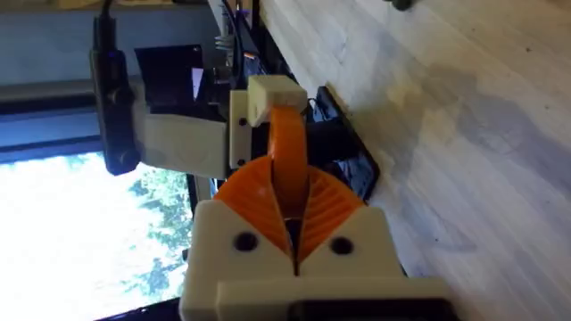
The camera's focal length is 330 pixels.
Input: The point at (60, 133): how much farther than the point at (472, 127)?
Output: roughly 2.59 meters
Input: The point at (86, 111): how much farther than the point at (199, 120)?
Output: roughly 2.59 meters
Input: How far is the point at (18, 233) from where the picture was taken?
Output: roughly 2.71 meters
Input: The point at (60, 52) is how far from the camera?
Output: roughly 2.66 meters
